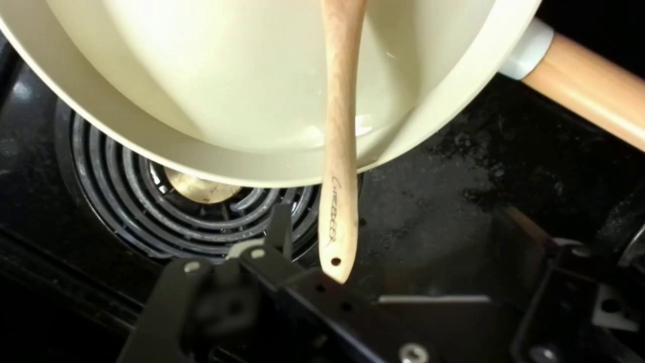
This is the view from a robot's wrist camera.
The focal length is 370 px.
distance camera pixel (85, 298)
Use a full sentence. In camera coordinates, pixel (85, 298) has a depth of 32.4 cm.
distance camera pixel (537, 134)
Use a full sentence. In camera coordinates, pixel (537, 134) has a depth of 27.5 cm.
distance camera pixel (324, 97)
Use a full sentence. In camera coordinates, pixel (324, 97) has a depth of 23.4 cm.
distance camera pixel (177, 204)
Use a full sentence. In camera coordinates, pixel (177, 204) has a depth of 28.9 cm.
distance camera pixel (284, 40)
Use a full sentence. In camera coordinates, pixel (284, 40) has a depth of 22.7 cm.
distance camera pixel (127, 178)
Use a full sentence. In camera coordinates, pixel (127, 178) has a depth of 27.8 cm.
